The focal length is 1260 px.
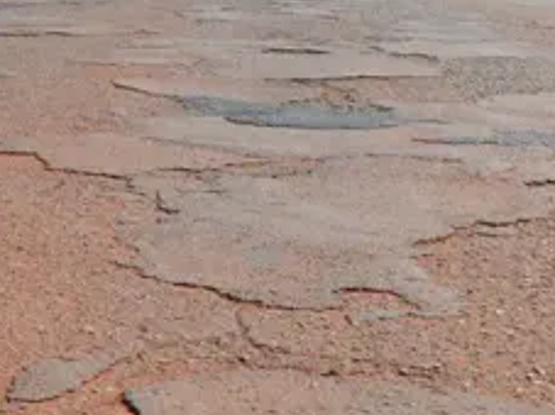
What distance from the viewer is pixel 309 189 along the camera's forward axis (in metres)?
4.38

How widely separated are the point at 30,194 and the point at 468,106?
236 centimetres

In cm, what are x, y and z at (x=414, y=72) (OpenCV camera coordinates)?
(75, -74, 683)

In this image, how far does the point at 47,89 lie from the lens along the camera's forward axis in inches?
246

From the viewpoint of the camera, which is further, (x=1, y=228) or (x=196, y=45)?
(x=196, y=45)

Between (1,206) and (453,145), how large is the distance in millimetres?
1863

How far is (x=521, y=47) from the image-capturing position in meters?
7.77

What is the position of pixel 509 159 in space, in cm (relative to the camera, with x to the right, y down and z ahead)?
(89, -18, 481)

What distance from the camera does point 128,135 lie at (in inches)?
204

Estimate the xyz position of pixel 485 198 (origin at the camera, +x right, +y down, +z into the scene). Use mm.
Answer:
(703, -30, 4267)

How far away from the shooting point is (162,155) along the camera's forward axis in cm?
486

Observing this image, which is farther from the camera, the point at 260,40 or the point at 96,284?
the point at 260,40

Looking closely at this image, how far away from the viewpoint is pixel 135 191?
4.33 m

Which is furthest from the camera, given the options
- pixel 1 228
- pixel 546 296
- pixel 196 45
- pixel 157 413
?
pixel 196 45

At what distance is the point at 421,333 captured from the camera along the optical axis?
3.10 metres

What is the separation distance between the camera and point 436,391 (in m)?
2.76

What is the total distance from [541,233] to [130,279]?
1.30 m

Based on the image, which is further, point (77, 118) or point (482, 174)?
point (77, 118)

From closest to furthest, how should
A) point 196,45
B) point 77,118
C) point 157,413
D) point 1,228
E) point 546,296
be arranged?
point 157,413
point 546,296
point 1,228
point 77,118
point 196,45

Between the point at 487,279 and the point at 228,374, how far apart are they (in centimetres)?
95

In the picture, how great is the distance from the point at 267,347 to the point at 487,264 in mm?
883

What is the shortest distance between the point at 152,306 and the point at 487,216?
1312mm

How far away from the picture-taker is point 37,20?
29.5 feet
